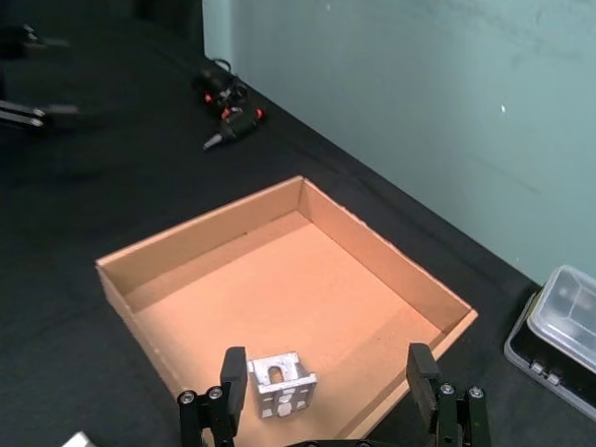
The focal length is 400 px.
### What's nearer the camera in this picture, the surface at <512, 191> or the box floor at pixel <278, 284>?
the box floor at pixel <278, 284>

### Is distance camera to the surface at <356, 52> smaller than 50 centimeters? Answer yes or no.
no

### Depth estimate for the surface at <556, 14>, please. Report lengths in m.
0.520 meters

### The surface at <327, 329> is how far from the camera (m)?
0.314 meters

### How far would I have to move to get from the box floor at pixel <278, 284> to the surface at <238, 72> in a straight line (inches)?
35.7 inches

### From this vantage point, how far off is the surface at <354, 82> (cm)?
80.9 centimeters

